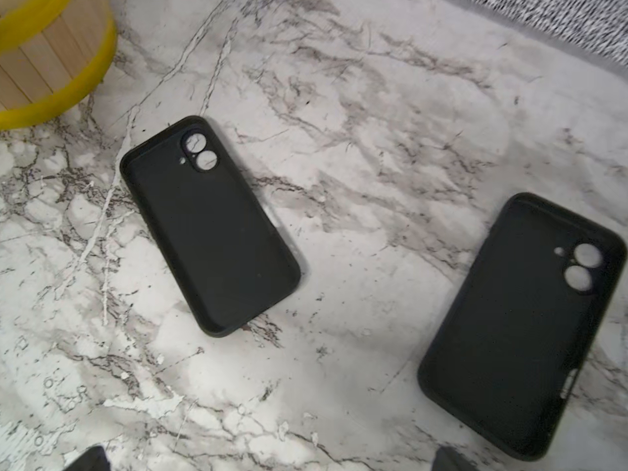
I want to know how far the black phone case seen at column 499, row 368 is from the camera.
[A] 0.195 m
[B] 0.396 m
[A]
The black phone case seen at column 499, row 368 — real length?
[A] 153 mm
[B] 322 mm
[A]
